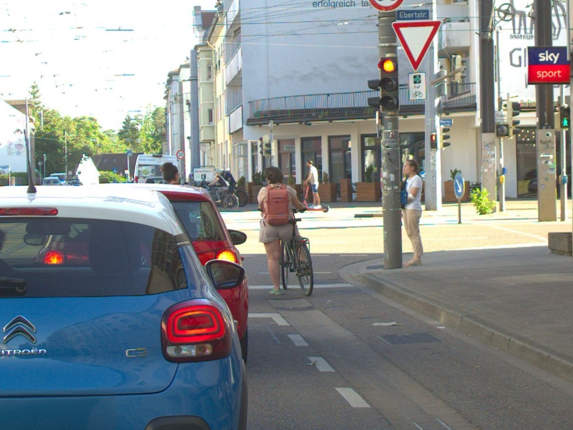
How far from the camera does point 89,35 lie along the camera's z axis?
45499 millimetres

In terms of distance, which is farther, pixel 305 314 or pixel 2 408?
pixel 305 314

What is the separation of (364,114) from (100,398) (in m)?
61.6

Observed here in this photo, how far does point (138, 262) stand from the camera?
592cm

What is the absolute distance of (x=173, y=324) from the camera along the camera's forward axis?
5790 millimetres

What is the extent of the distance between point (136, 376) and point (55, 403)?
302mm

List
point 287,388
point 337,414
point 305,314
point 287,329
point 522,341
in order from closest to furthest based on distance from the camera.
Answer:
1. point 337,414
2. point 287,388
3. point 522,341
4. point 287,329
5. point 305,314

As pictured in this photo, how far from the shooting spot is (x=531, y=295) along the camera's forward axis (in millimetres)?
17192

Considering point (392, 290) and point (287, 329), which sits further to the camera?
point (392, 290)

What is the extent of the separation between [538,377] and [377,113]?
54898 mm

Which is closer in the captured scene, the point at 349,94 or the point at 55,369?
the point at 55,369

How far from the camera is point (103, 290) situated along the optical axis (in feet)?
18.5

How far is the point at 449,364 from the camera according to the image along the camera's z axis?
12.6 m

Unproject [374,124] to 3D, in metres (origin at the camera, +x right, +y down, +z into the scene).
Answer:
(3.99, -4.05, 70.48)

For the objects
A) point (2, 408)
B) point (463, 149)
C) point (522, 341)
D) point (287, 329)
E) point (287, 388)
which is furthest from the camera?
point (463, 149)

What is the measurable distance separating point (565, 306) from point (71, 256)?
10.9 m

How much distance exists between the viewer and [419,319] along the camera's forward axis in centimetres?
1661

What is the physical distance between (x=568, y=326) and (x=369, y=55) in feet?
200

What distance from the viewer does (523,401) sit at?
1051 centimetres

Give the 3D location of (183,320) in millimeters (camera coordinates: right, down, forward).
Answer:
(-382, 388, 5766)

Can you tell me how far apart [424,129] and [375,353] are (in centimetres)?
5534

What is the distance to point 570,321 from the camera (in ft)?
47.9

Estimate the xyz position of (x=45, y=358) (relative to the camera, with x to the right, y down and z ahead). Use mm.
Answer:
(-865, 510, 5571)
